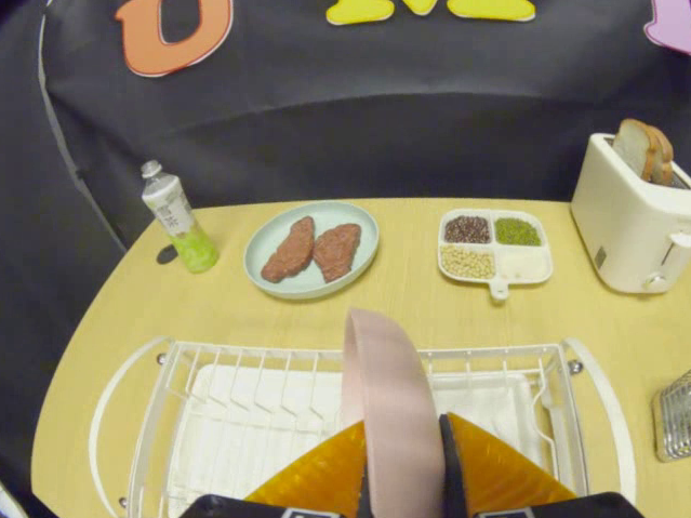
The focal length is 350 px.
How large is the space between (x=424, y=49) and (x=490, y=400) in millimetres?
592

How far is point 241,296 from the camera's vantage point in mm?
495

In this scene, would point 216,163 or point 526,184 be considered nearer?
point 526,184

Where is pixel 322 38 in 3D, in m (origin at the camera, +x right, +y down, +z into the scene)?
(-0.064, -0.433, 0.479)

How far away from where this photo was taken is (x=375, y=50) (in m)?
0.484

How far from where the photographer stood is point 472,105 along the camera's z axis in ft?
1.716

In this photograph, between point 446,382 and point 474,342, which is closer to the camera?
point 446,382

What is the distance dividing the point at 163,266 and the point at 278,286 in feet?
0.974

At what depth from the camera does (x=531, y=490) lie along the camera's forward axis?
0.067m

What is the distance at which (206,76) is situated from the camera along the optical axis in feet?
1.786

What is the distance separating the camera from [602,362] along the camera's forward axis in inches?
11.38

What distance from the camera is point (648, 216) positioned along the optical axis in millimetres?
269

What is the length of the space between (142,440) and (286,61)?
0.662 metres

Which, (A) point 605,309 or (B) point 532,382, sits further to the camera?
(A) point 605,309

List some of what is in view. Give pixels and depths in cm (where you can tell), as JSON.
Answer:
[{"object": "bottle", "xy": [178, 216], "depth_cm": 46.9}, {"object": "white wire dish rack", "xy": [230, 404]}, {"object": "pink plate", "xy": [390, 426]}, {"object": "white toaster", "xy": [639, 215], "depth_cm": 27.7}, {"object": "pale green plate", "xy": [310, 250], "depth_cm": 52.8}, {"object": "table", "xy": [663, 329], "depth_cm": 29.1}]

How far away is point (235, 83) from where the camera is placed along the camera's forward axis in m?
0.556

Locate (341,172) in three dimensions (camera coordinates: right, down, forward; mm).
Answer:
(-13, -195, 670)

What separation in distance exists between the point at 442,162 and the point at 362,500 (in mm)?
637
